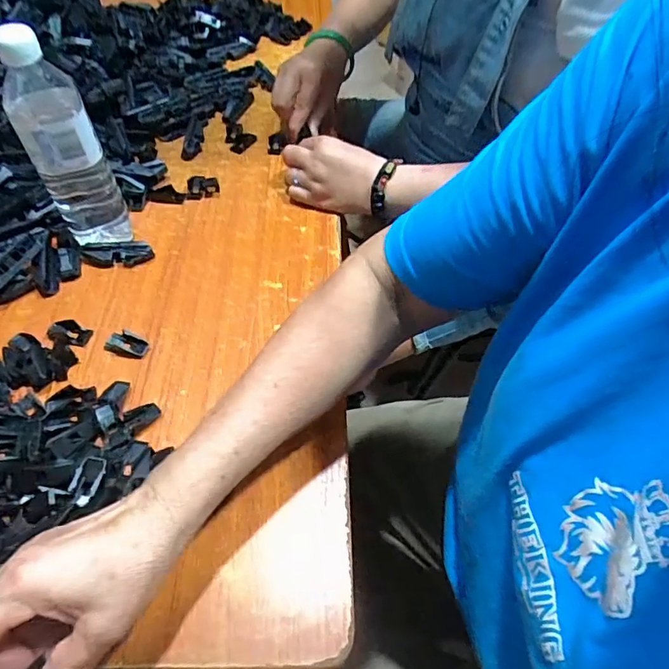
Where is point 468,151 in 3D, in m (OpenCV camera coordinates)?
(0.166, -0.228, 0.612)

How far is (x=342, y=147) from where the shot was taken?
56.5cm

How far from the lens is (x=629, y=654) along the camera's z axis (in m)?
0.204

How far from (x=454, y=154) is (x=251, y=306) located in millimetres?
341

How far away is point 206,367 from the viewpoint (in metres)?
0.454

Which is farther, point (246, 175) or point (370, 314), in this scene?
point (246, 175)

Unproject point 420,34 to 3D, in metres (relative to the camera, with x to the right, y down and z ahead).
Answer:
(0.106, -0.371, 0.607)

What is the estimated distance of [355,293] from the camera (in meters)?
0.347

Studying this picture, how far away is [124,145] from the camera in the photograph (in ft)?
2.038

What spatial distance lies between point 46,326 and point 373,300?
0.338 metres

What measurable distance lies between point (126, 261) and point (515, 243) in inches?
16.49

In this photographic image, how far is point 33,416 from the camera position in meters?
0.420

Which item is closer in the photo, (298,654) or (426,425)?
(298,654)

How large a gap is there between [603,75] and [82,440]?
422mm

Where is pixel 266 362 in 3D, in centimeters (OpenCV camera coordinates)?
(-4.7, 1.9, 33.9)

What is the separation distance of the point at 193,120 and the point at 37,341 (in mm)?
389

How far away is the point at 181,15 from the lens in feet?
2.812

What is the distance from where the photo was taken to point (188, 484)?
0.299m

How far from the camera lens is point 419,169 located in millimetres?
541

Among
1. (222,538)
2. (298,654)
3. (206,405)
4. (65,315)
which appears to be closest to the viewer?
(298,654)

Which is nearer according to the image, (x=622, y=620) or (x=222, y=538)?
(x=622, y=620)

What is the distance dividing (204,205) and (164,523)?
0.409 meters

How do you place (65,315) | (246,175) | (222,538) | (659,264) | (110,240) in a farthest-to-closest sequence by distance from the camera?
(246,175) → (110,240) → (65,315) → (222,538) → (659,264)
